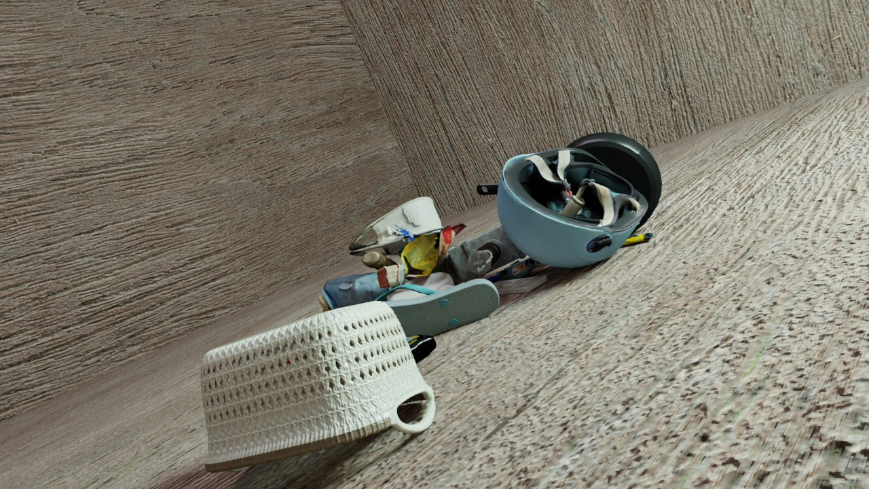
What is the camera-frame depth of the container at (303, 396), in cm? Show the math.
Edges: (202, 407), (417, 364)
Real size across the view ≈ 23.9 cm
Size in pixels = √((417 - 202)² + (407 - 364)²) = 219 px
Focal length ≈ 620 px
Depth = focal length × real size / size in pixels = 620 × 23.9 / 219 = 67.7 cm
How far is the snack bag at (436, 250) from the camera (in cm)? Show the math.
Edges: (405, 276), (465, 225)
Real size across the view ≈ 15.2 cm
Size in pixels = √((465 - 405)² + (276 - 225)²) = 79 px
Depth = focal length × real size / size in pixels = 620 × 15.2 / 79 = 119.3 cm
